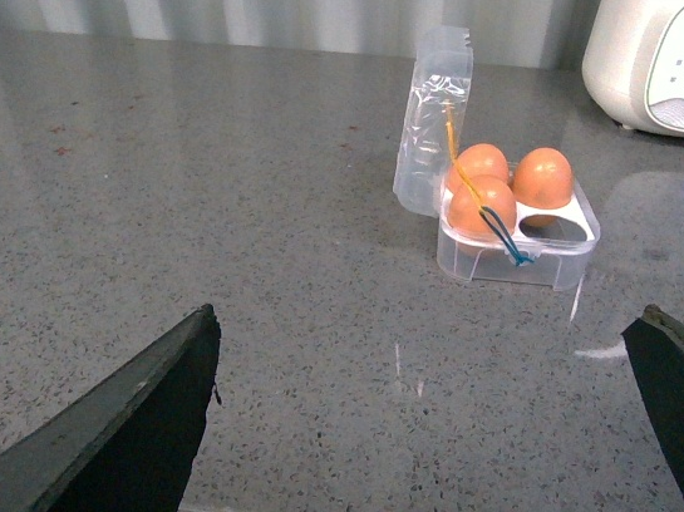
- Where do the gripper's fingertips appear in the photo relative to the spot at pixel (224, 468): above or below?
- above
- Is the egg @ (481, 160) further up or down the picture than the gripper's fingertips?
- up
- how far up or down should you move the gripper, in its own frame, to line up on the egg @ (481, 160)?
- down: 2.6 in
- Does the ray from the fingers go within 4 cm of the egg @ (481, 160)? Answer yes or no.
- no
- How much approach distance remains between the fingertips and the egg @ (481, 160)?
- ~9.2 in
